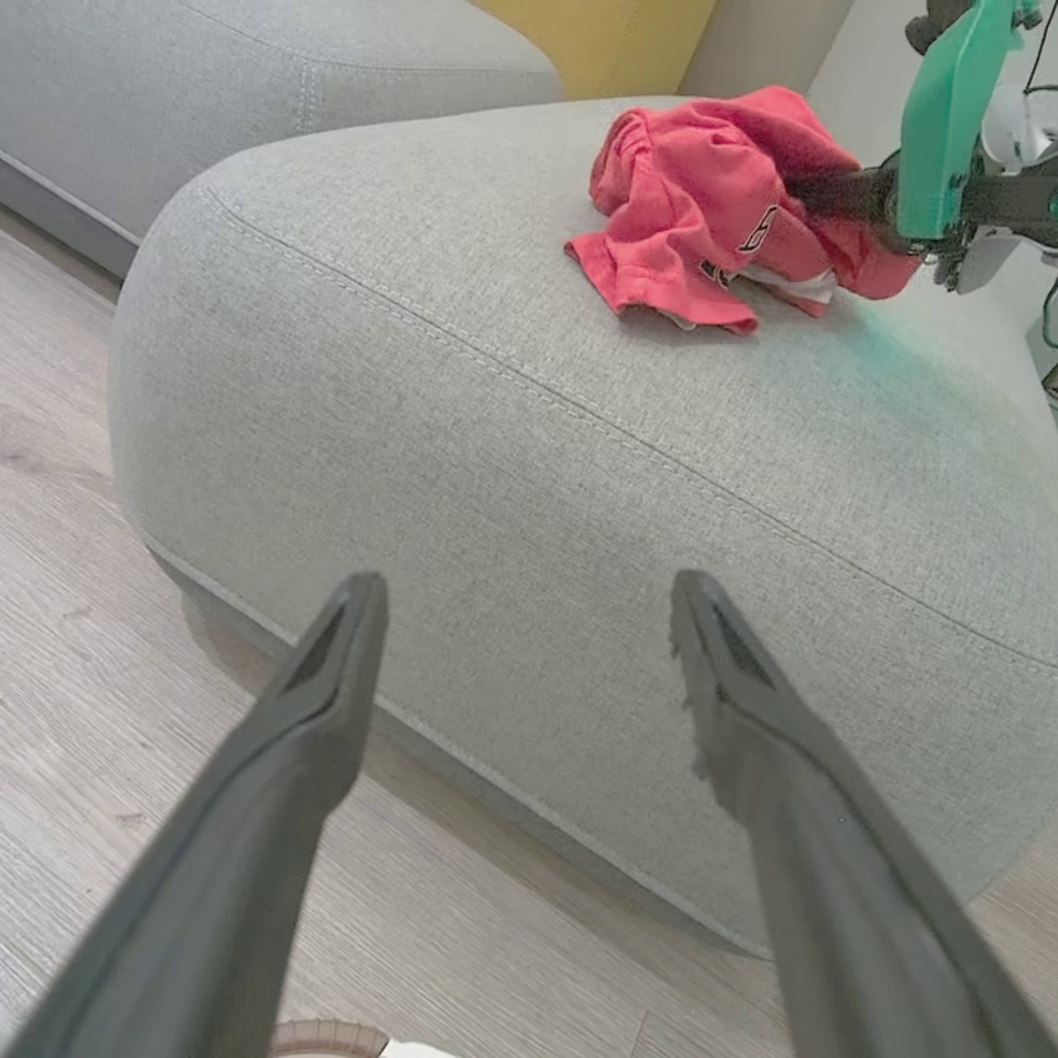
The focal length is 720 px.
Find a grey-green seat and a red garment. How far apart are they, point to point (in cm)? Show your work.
Grey-green seat: pixel (567, 440), depth ≈ 31.3 cm
Red garment: pixel (706, 207), depth ≈ 34.2 cm
Offset in the image plane ≈ 13.2 cm
Depth offset = 34.2 − 31.3 = 2.9 cm
Total distance = √(offset in the image plane² + depth offset²) = √(13.2² + 2.9²) = 13.5 cm
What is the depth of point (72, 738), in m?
0.456
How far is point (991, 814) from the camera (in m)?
0.317
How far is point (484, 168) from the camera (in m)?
0.419
